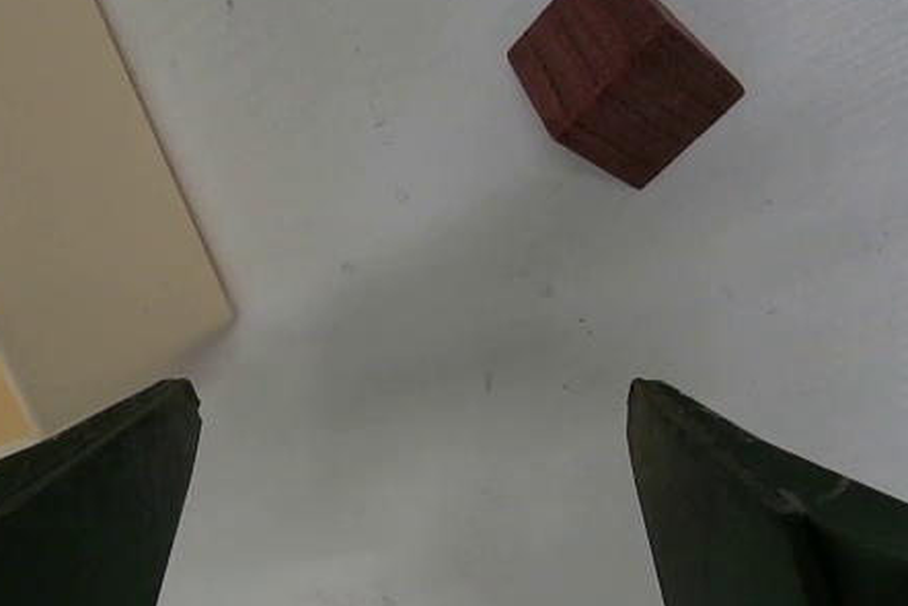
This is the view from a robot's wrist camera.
Laterally, the dark brown cube lies away from the gripper tips by 4.0 centimetres to the right.
The fingertips would draw level with the dark brown cube after a forward move of 4.5 centimetres.
